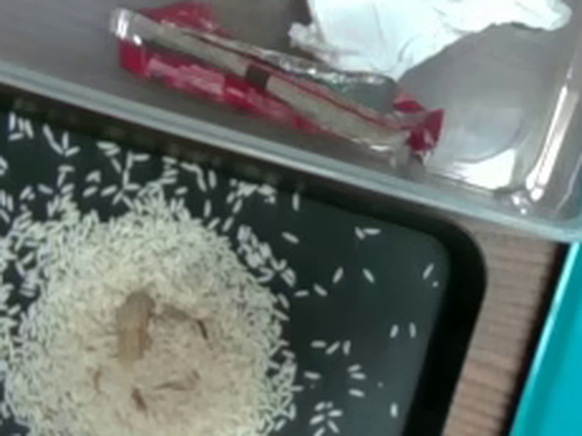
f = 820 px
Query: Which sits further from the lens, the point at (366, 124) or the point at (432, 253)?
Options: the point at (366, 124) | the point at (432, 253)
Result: the point at (432, 253)
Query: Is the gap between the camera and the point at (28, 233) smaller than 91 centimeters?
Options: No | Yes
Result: Yes
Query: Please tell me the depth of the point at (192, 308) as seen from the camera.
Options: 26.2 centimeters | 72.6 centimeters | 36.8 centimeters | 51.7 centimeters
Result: 36.8 centimeters
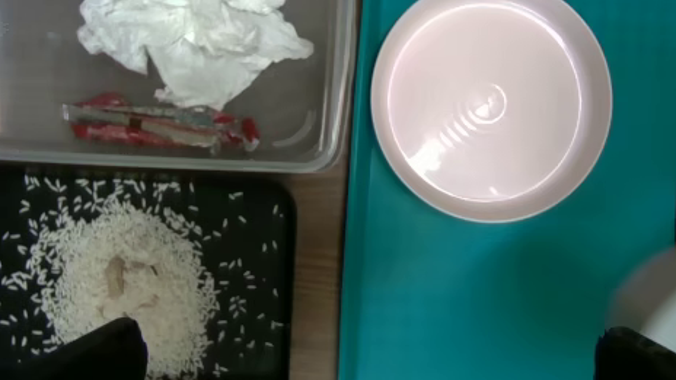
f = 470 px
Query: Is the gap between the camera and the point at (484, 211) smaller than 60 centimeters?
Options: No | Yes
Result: Yes
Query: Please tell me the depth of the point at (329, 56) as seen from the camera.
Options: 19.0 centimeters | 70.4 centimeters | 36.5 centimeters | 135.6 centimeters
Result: 36.5 centimeters
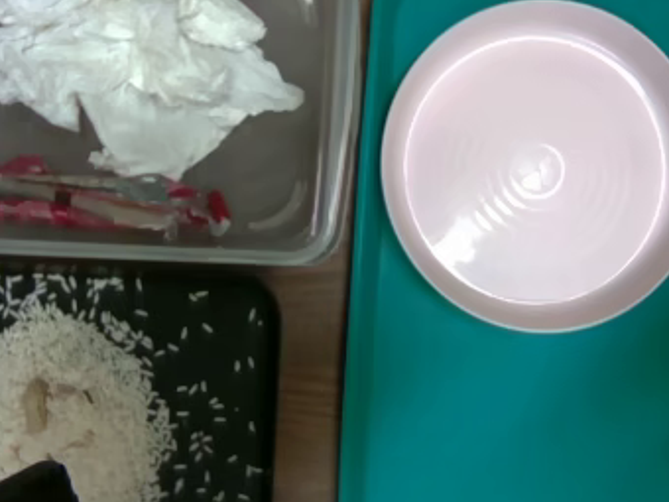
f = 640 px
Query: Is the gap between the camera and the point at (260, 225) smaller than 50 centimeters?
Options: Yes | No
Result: Yes
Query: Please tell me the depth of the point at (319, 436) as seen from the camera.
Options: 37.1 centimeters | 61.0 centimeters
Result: 37.1 centimeters
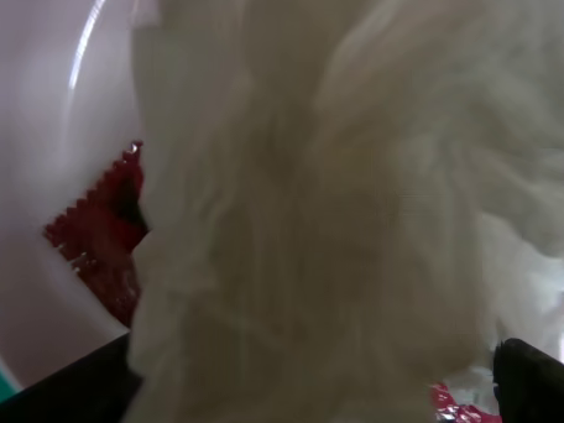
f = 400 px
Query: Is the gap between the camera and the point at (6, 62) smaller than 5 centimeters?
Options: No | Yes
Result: No
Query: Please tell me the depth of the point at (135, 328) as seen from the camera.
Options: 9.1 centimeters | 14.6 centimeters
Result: 9.1 centimeters
